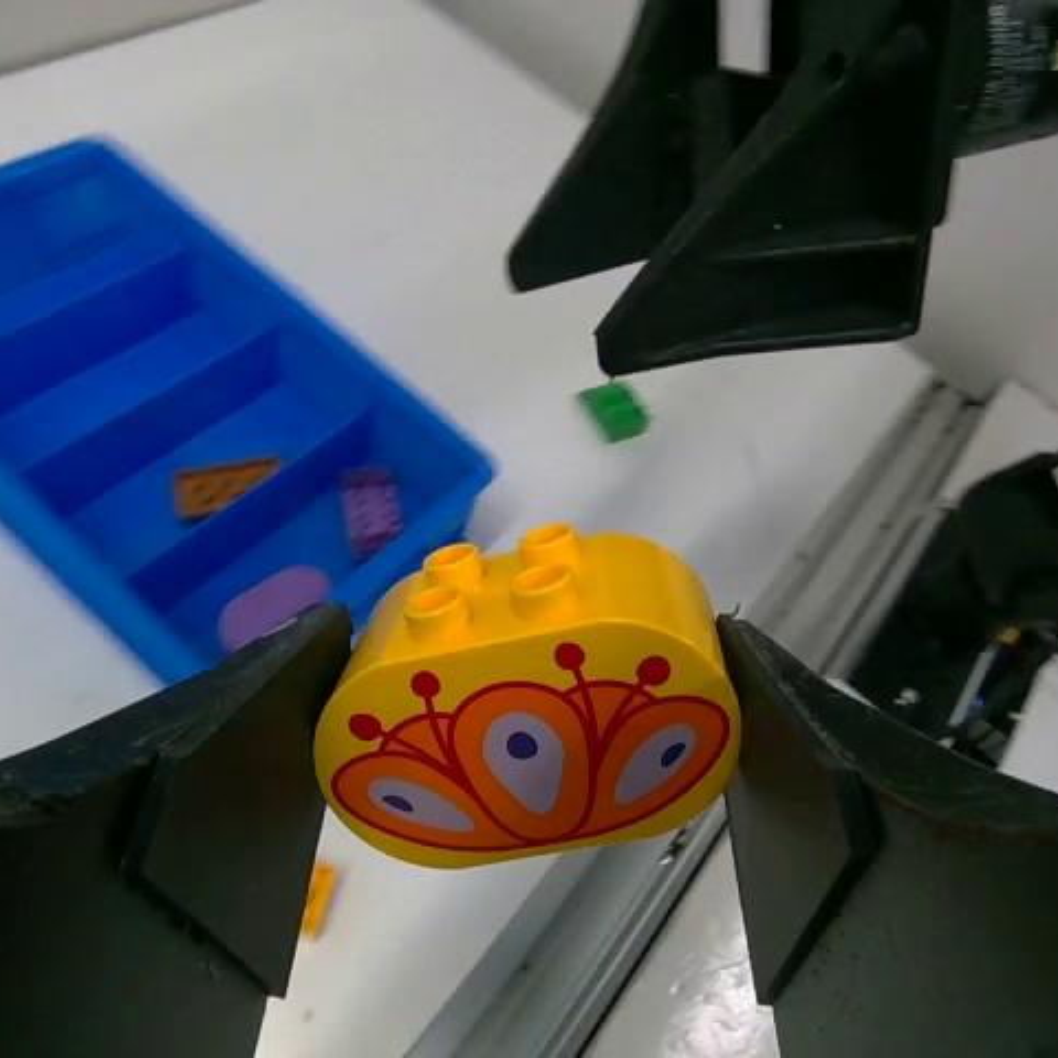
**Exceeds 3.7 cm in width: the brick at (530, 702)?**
Yes.

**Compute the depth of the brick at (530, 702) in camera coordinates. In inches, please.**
4.8 in or so.

